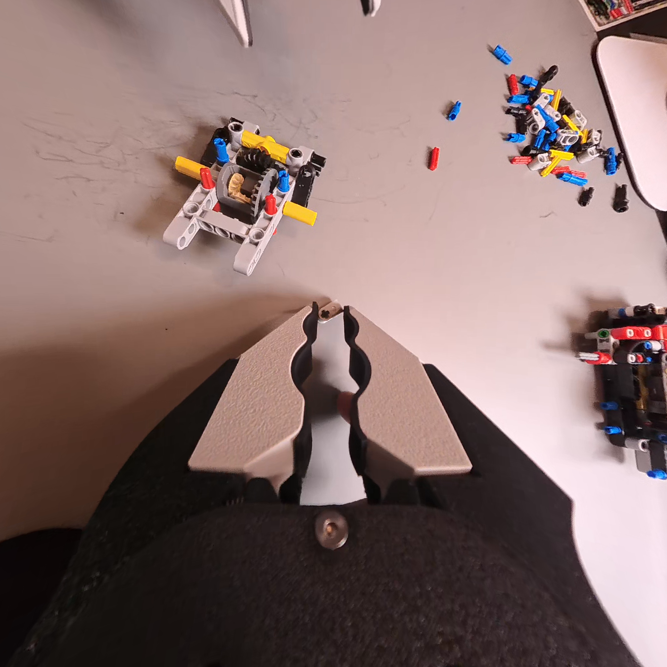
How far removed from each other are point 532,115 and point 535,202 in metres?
0.066

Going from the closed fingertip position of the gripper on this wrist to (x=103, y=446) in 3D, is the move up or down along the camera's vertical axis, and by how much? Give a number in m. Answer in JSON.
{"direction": "down", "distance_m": 0.065}

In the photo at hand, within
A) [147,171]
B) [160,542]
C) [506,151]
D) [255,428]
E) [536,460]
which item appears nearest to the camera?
[160,542]

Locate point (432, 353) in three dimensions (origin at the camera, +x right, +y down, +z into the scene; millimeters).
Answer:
(60, 12, 171)

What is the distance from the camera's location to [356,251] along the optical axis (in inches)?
6.61

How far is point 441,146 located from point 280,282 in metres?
0.151

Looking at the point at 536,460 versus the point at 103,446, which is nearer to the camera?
the point at 103,446

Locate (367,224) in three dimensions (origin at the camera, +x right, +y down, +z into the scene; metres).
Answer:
(0.021, -0.067, 0.172)

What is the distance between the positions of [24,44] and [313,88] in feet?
0.477

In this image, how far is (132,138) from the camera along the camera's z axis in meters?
0.145

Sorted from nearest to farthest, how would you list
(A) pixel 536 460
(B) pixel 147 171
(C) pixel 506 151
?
(B) pixel 147 171, (A) pixel 536 460, (C) pixel 506 151

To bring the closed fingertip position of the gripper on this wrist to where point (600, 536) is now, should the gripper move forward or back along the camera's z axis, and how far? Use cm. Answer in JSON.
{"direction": "forward", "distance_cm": 2.9}

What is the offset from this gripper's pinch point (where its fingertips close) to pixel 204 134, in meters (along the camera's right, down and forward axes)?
(-0.071, -0.096, 0.002)

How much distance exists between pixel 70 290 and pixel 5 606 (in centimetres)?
11.9

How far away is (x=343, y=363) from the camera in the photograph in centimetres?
15.7

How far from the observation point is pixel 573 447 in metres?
0.187

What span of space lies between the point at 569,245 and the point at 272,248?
220 mm

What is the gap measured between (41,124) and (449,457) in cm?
22.4

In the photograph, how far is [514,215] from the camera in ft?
0.664

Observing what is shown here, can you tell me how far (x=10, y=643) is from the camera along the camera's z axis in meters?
0.094

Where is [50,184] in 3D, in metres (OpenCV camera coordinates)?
(-0.135, -0.071, 0.133)

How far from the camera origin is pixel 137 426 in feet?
0.422

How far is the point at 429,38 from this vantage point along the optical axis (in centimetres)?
20.5

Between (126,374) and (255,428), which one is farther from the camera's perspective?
(126,374)

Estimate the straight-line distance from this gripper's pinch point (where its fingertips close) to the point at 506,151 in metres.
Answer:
0.186

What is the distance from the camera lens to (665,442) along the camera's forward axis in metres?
0.169

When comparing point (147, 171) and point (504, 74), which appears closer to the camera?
point (147, 171)
